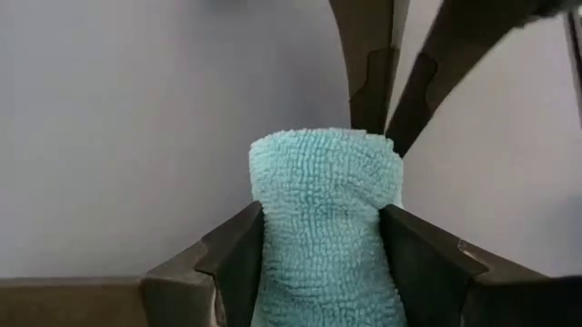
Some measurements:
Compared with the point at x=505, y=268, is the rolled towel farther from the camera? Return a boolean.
true
